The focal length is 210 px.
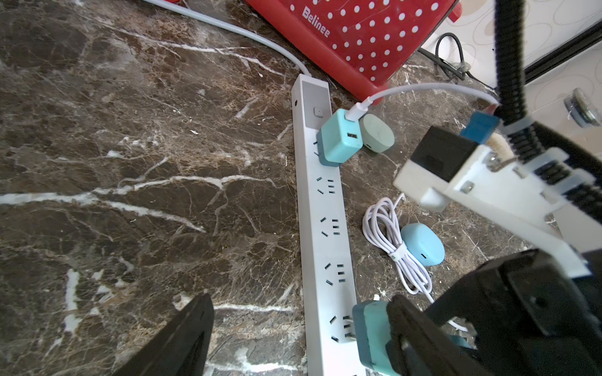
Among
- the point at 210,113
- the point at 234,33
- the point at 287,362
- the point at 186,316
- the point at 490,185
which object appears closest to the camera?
the point at 186,316

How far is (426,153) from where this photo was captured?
0.138m

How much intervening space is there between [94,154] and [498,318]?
28.4cm

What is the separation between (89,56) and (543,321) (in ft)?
1.157

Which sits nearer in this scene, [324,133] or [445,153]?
[445,153]

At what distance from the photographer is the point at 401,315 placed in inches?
3.27

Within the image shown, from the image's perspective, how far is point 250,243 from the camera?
208 mm

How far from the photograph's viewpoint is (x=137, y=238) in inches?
6.81

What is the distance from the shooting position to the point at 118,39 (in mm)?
219

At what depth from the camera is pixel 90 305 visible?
150 mm

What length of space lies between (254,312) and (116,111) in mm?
216

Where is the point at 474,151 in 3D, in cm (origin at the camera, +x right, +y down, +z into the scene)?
(9.8, -1.9, 11.7)

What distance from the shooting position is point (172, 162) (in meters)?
0.202

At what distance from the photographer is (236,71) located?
26.7cm

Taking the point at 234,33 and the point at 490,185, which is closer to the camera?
the point at 490,185

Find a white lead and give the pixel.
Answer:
(423, 88)

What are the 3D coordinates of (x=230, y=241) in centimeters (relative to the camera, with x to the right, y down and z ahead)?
(-6.5, 4.8, 20.1)

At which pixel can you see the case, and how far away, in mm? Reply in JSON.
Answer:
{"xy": [423, 244], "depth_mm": 269}

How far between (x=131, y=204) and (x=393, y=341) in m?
0.209
